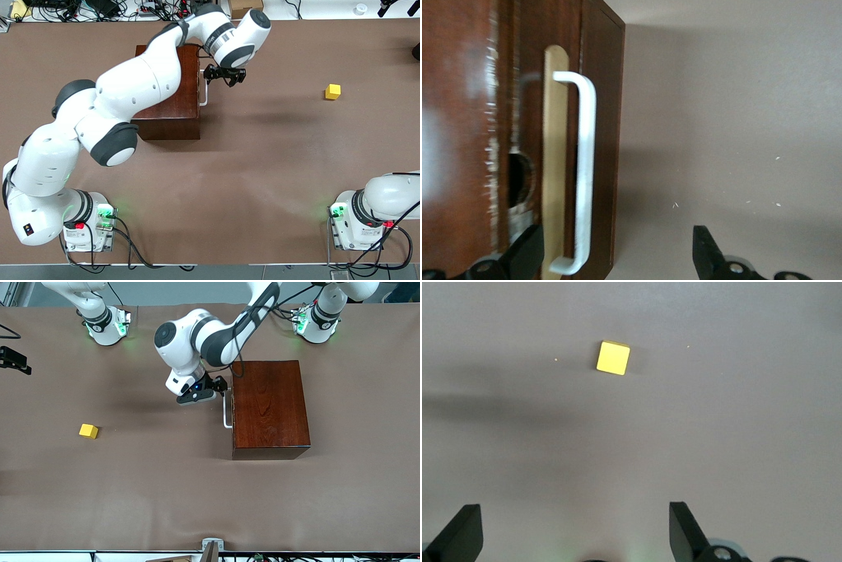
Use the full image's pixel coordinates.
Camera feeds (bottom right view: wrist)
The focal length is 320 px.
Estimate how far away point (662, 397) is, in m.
0.610
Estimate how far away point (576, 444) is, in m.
0.645
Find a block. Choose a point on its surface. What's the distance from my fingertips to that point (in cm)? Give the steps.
Where the fingertips would meet: pixel (575, 508), depth ≈ 16.4 cm
Block: pixel (614, 356), depth ≈ 54.9 cm
Forward = object depth − fingertip depth = 54.9 − 16.4 = 38.5 cm
Right of the fingertips ≈ 4.0 cm
Down from the fingertips ≈ -12.2 cm
Distance = √(forward² + right² + down²) = √(38.5² + 4.0² + (-12.2)²) = 40.6 cm
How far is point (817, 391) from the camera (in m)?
0.587
